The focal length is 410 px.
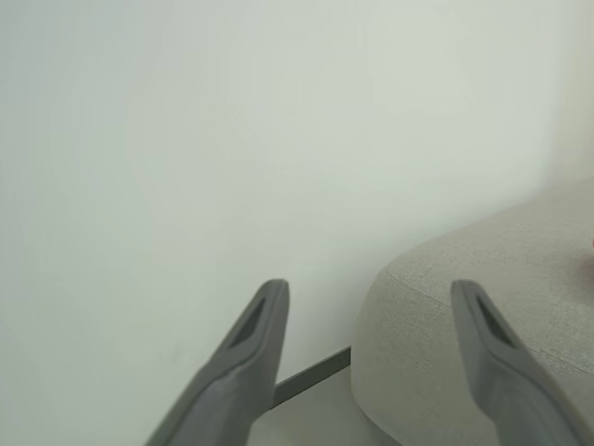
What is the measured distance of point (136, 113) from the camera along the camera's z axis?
0.519 metres

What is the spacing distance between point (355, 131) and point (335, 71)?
10.5 cm

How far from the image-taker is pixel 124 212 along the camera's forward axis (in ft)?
1.795

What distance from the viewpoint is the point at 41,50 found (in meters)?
0.456

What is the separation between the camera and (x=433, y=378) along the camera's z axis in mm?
473

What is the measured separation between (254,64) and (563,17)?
0.867 m

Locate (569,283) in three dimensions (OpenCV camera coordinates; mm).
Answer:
(313, 70, 427)

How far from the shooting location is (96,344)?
1.897 ft

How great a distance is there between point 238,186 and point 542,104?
34.56 inches

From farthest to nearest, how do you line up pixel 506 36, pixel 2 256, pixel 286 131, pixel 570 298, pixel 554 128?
1. pixel 554 128
2. pixel 506 36
3. pixel 286 131
4. pixel 2 256
5. pixel 570 298

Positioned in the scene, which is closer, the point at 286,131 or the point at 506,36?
the point at 286,131

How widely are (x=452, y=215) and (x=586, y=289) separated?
1.751 feet

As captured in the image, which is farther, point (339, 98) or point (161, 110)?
point (339, 98)

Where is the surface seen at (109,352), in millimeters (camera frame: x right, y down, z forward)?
(-245, 172, 591)

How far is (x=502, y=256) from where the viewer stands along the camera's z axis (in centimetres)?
50.6

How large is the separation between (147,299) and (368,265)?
41.2 cm

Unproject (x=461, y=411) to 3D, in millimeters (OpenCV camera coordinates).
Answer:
(186, 218, 442)

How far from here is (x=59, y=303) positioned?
539 mm

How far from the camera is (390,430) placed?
1.855ft

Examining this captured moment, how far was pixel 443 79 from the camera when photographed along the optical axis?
30.37 inches

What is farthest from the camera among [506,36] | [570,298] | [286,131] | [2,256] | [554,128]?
[554,128]

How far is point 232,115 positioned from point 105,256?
23.7cm

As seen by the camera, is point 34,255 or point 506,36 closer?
point 34,255
